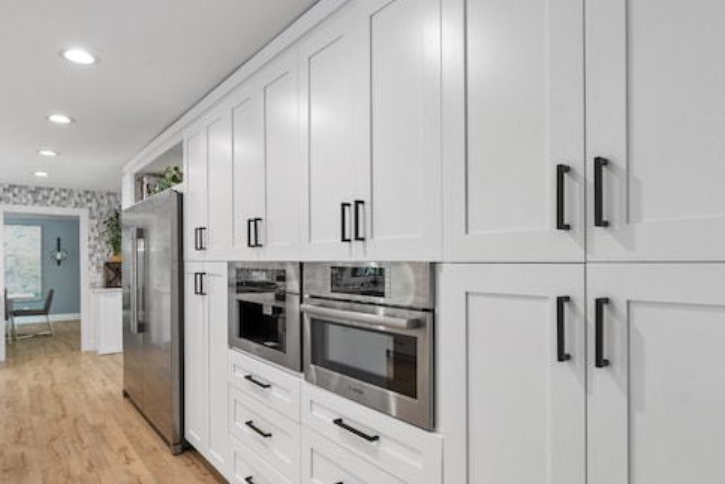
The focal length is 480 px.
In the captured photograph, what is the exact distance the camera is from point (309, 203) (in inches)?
77.9

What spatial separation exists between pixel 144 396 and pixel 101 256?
4351mm

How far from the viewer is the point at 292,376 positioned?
2.11 metres

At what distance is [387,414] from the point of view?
5.23ft

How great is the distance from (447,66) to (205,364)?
2.33 meters

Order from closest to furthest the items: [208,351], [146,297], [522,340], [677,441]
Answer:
[677,441] < [522,340] < [208,351] < [146,297]

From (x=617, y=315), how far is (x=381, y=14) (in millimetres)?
1201

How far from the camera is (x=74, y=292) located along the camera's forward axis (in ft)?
35.4

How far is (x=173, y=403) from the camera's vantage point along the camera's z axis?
3221 millimetres

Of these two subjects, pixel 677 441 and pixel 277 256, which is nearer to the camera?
pixel 677 441

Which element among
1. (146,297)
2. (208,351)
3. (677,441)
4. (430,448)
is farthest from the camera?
(146,297)

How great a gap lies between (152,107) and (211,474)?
2401mm

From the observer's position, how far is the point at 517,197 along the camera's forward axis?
4.02 feet

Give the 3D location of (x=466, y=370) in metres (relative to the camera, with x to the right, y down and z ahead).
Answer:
(0.29, 0.36, 1.35)

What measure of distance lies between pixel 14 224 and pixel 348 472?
11.3 meters

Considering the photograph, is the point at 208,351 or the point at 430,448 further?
the point at 208,351

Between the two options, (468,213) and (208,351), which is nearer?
(468,213)

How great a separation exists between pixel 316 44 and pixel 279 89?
1.08 feet

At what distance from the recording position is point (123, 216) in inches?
171

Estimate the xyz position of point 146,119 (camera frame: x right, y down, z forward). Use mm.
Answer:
(-1579, -893, 3449)

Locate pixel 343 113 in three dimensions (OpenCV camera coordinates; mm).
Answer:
(-72, -477, 1802)

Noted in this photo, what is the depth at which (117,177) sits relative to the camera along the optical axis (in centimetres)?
593

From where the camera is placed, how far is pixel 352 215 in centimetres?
172
